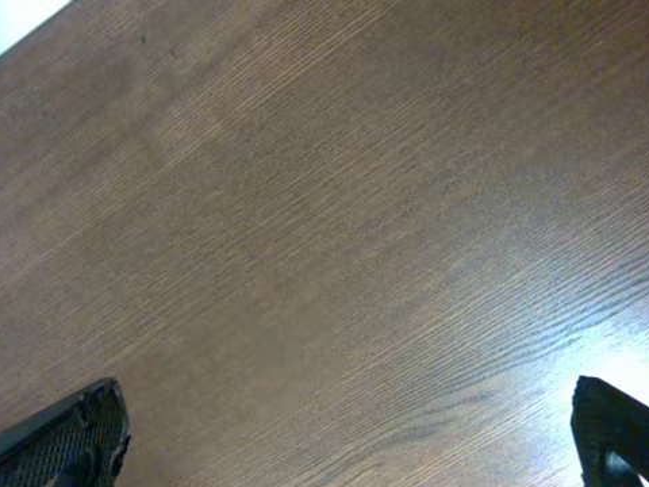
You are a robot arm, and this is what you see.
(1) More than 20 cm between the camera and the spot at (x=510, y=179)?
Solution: Yep
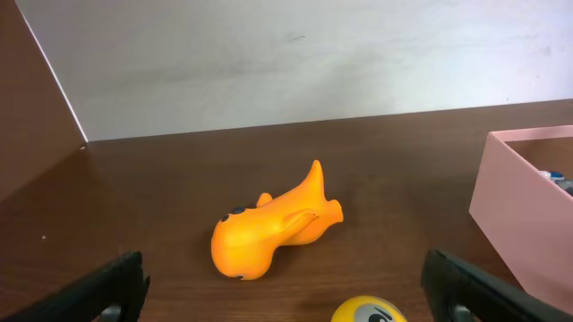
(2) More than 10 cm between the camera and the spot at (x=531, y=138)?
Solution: Yep
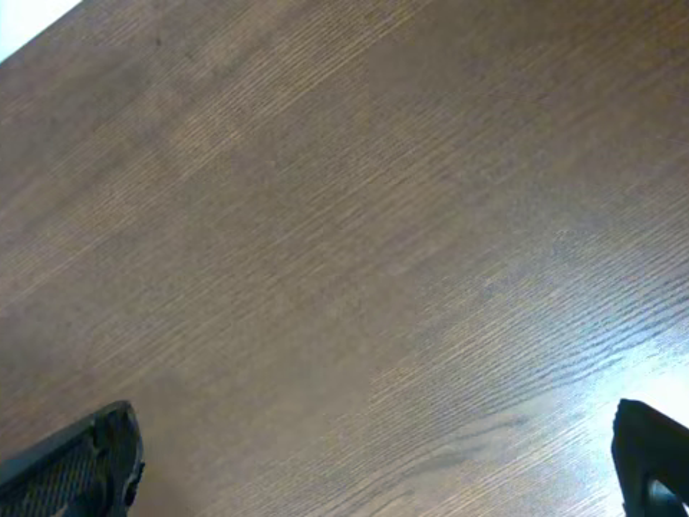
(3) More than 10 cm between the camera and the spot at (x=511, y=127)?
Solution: Yep
